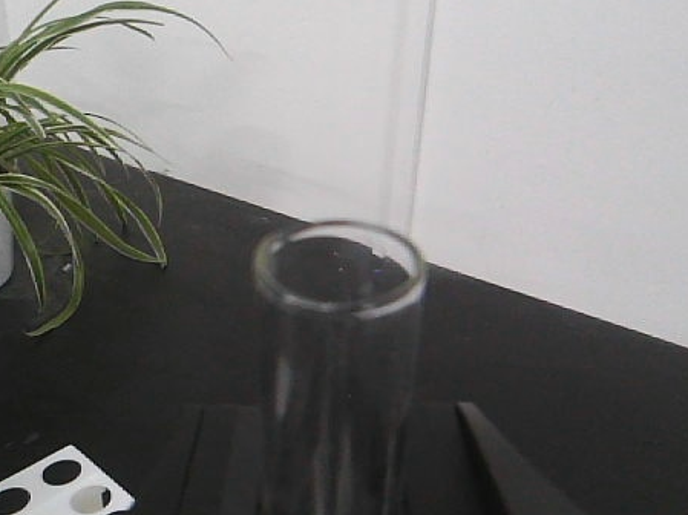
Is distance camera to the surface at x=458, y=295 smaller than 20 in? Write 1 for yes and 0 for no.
0
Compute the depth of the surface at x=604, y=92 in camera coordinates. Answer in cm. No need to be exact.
75 cm.
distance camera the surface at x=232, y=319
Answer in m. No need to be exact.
0.79 m.
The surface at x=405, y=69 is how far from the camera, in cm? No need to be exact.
85 cm.
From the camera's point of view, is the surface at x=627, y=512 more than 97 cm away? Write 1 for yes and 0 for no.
0
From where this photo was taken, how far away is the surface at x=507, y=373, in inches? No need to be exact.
29 in.
